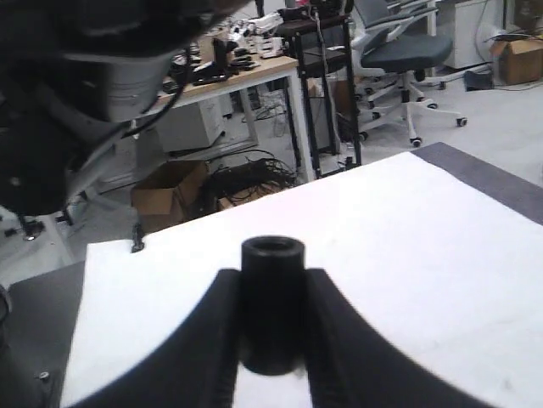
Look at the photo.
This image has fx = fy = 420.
- the surface at (447, 165) depth (from camera): 0.73m.
- the surface at (204, 385) depth (from camera): 0.07m.
- the black sleeve at (273, 289) depth (from camera): 0.11m.
- the surface at (99, 200) depth (from camera): 2.88m.
- the surface at (363, 14) depth (from camera): 2.34m.
- the surface at (155, 207) depth (from camera): 2.13m.
